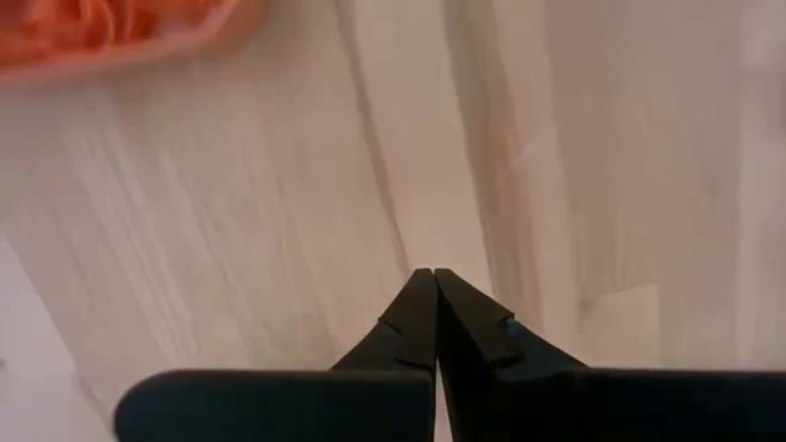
To be level with the orange basket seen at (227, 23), the gripper must still advance 8.4 cm.
In the camera picture, the vertical way to aim at the orange basket is up.
To line up with the orange basket, the gripper must shift left.
